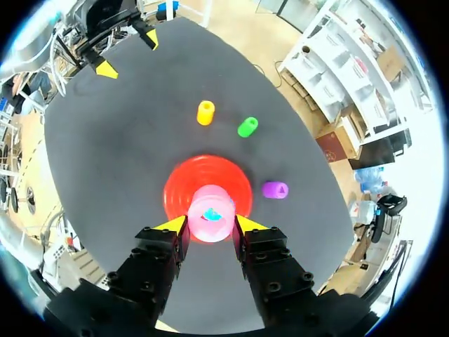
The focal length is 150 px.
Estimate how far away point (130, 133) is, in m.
0.28
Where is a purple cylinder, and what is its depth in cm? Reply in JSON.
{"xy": [275, 189], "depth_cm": 26.6}
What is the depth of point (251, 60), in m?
1.28
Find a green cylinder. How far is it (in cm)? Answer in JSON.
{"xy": [247, 128], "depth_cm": 28.2}
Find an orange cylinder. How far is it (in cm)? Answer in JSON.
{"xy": [205, 111], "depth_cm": 26.1}
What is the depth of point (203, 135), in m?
0.30
